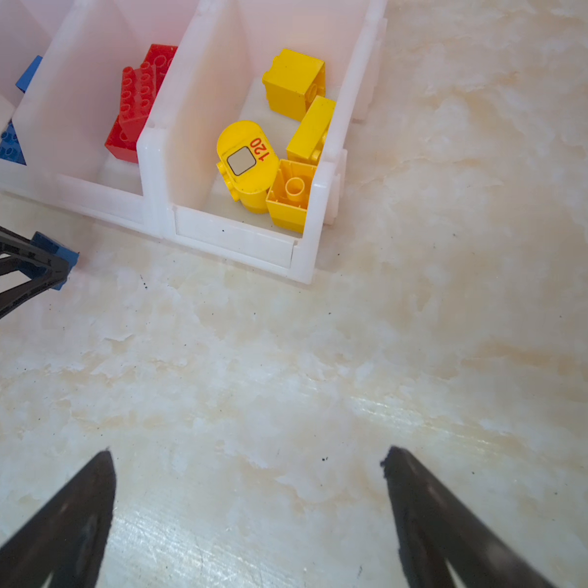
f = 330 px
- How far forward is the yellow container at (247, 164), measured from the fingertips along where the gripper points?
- 19.8 cm or so.
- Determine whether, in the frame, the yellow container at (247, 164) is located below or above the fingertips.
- The yellow container at (247, 164) appears above the fingertips in the frame.
